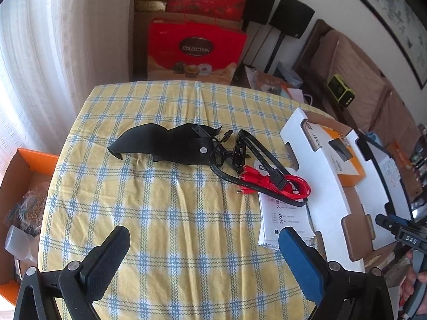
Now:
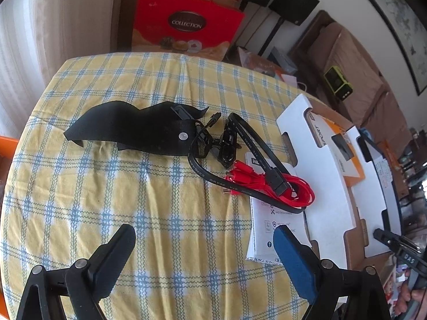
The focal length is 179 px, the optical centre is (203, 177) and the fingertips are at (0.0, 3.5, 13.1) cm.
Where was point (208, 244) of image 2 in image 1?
[227, 232]
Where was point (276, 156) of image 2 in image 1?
[279, 162]
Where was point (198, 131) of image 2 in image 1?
[215, 146]
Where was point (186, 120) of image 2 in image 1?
[205, 137]
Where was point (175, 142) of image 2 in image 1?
[198, 155]
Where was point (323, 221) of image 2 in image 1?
[323, 212]
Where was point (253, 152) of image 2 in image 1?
[259, 159]
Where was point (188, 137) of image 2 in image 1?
[207, 150]
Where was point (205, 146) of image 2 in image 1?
[221, 157]
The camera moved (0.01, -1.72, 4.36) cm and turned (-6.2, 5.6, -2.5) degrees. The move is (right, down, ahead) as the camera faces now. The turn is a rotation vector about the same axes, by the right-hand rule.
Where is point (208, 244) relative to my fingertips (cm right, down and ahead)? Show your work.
Same point in image 1: (227, 232)
Lens distortion: small
Without the rotation = (227, 232) rotated by (6.2, -5.6, 2.5) degrees = (207, 212)
Shift in y = 212 - 244 = -32 px
Pixels from centre = 212 - 177 = 35 px
Depth = (focal length * move down - pixels from centre * move ahead) / shift = (179 * (-1.72) - 35 * 4.36) / (-32) = (-307.88 - 152.6) / (-32) = -460.48 / (-32) = 14.4 cm
Right of the camera: about 0.4 cm
Down from the camera: about 5.7 cm
From the fingertips = (right, down, depth) - fingertips = (0.4, 5.7, 14.4) - (0.0, 3.5, 13.1) = (0.4, 2.2, 1.3) cm
Between the fingers? no
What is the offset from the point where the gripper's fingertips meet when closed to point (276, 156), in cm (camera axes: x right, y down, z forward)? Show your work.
Same point in image 1: (279, 162)
Lens distortion: too large to triangulate
Depth by eye: about 19.3 cm
Right of the camera: about 8.3 cm
Down from the camera: about -2.4 cm
From the fingertips = (right, down, depth) - fingertips = (8.3, -2.4, 19.3) - (0.0, 3.5, 13.1) = (8.3, -5.9, 6.2) cm
Between the fingers? no
